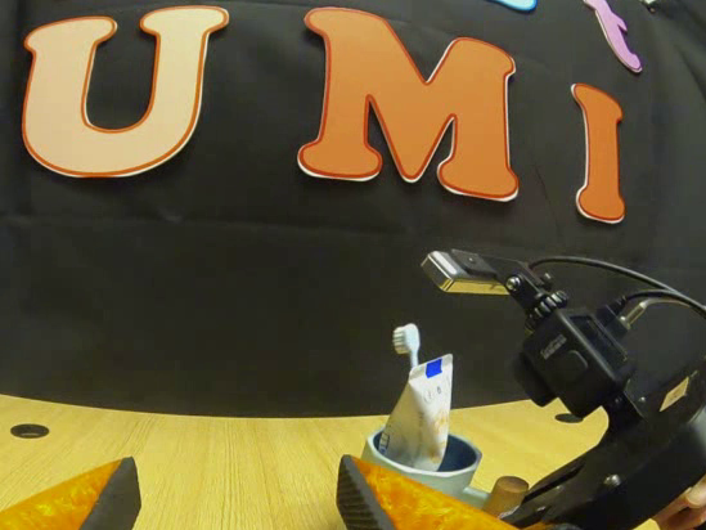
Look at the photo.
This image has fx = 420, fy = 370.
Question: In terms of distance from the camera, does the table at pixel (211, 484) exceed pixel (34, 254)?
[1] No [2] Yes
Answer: 1

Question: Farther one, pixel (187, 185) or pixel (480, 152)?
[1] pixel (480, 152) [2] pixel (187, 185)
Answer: 1

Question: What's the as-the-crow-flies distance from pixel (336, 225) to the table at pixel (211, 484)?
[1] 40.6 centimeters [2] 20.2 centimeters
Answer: 1

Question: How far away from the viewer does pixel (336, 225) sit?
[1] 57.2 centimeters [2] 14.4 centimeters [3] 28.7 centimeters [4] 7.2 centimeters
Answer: 1

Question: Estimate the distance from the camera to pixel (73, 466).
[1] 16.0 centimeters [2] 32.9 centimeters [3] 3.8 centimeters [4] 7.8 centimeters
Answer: 2

